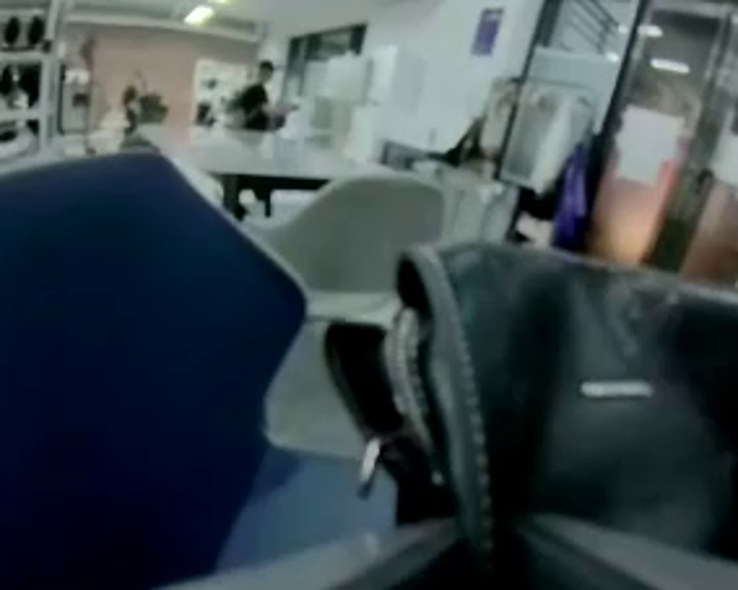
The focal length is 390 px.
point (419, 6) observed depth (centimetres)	385
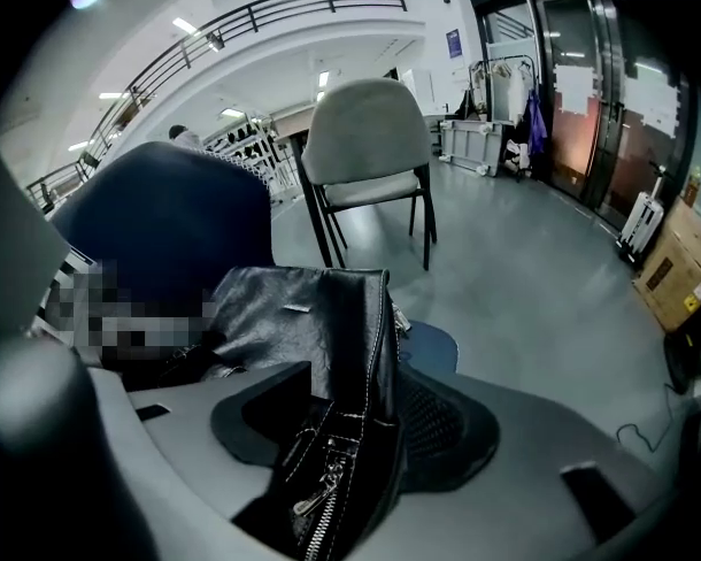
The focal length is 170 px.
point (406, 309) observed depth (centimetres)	75
